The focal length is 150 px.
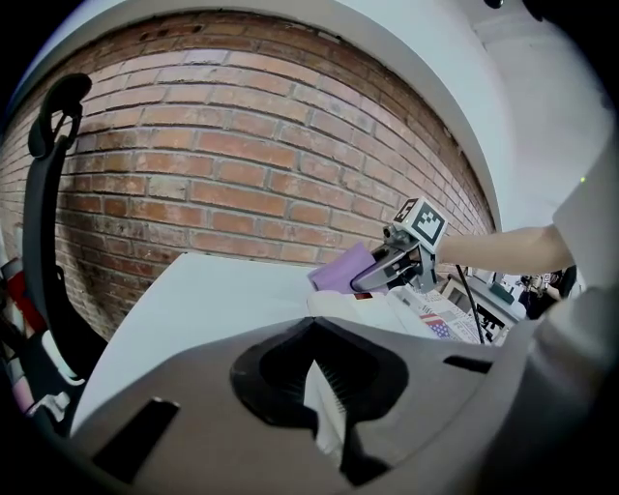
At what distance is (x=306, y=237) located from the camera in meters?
0.41

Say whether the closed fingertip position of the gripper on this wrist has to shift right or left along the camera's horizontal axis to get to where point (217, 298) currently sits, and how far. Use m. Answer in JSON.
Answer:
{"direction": "left", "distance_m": 0.175}

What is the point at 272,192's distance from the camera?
1.098 ft

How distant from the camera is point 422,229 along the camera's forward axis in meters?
0.19

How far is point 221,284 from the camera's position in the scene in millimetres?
264

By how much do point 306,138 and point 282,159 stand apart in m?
0.08

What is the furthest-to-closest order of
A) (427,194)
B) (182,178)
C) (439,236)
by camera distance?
1. (427,194)
2. (182,178)
3. (439,236)

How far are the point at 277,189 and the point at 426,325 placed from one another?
50.7 cm

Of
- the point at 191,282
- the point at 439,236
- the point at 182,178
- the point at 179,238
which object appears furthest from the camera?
the point at 179,238

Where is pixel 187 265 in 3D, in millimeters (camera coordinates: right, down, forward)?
(-280, 43, 273)

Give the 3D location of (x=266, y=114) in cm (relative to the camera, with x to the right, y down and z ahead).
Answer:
(-10.1, -30.3, 26.0)

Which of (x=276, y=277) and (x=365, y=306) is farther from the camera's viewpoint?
(x=276, y=277)

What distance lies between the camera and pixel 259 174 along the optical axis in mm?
310

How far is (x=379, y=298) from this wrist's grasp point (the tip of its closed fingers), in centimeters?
17.1

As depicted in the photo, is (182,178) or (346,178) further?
(346,178)

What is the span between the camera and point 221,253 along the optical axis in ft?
1.14

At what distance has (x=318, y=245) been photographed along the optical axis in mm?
428

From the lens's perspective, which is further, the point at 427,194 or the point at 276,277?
the point at 427,194

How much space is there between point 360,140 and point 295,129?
0.601 feet

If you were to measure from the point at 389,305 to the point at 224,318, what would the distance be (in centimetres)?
27.2

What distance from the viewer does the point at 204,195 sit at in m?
0.29

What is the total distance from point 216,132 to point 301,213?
0.929 ft

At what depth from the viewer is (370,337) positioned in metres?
0.07

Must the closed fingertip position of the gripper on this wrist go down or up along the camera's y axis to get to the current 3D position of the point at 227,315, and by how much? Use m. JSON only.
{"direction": "down", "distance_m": 0.058}

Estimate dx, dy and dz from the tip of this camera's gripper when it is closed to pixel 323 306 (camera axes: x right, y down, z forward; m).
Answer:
(0.007, 0.018, 0.053)

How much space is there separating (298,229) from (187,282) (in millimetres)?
286

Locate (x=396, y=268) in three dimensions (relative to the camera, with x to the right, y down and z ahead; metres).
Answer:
(0.141, 0.036, 0.220)
